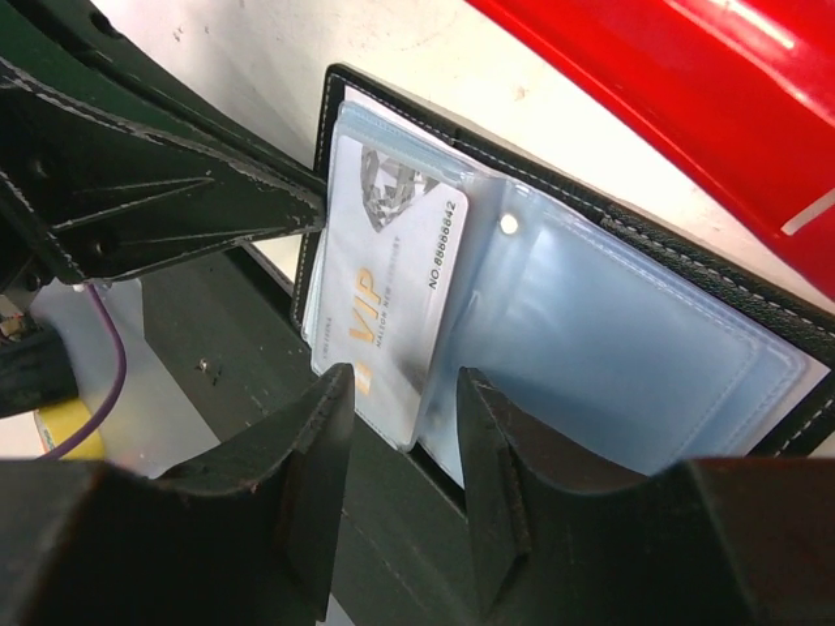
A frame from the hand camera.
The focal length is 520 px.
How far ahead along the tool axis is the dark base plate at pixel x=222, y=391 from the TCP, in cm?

Roughly 7.5 cm.

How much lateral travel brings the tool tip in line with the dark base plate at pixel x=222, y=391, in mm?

Estimate: 109 mm to the left.

